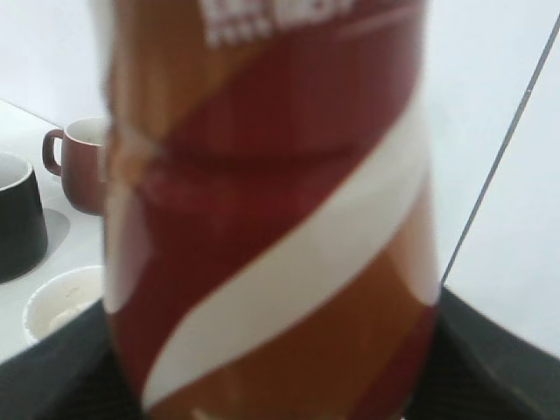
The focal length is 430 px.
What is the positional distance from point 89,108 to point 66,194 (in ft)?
0.570

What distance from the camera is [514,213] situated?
344 mm

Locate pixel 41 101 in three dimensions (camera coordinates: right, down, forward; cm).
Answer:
(-35.5, -13.6, 63.9)

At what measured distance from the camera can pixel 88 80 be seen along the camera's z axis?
1.892ft

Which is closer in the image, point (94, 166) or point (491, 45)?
point (491, 45)

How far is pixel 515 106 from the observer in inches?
13.41

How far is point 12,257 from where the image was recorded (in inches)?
14.62

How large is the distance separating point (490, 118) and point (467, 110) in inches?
0.74

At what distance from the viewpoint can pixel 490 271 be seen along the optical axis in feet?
1.223

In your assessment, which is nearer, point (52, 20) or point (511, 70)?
point (511, 70)

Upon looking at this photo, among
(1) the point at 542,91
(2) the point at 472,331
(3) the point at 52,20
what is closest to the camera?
(2) the point at 472,331

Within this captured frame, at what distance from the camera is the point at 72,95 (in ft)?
1.984

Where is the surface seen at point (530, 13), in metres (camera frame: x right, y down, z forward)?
(0.187, -0.136, 0.324)

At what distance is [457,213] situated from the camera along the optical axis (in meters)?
0.381

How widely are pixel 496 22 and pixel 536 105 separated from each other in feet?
0.238

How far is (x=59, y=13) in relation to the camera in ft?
1.829

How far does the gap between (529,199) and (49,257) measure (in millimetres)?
421
